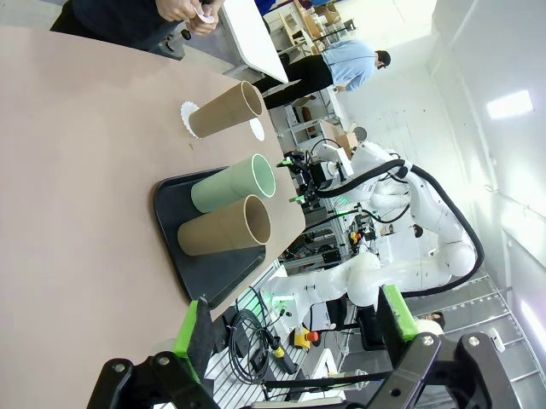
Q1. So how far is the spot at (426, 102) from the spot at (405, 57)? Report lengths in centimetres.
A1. 103.7 cm

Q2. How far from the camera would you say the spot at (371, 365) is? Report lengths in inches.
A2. It's roughly 143.4 in from the lens.

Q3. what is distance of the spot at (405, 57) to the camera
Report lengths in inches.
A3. I'd say 165.9 in.

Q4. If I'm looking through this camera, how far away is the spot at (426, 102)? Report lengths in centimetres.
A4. Looks like 485.9 cm.

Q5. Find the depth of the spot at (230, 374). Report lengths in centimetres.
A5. Approximately 78.1 cm.

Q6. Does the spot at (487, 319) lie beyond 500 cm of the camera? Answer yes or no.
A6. No

